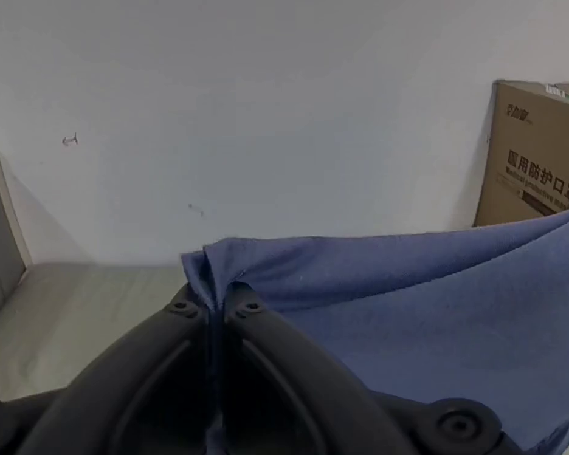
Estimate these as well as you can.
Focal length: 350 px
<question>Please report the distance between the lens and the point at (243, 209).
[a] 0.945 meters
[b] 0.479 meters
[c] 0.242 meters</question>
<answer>a</answer>
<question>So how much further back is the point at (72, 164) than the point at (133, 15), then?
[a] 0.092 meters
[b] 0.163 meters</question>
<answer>b</answer>
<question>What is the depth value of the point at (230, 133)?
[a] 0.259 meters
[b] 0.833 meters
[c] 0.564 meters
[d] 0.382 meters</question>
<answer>b</answer>
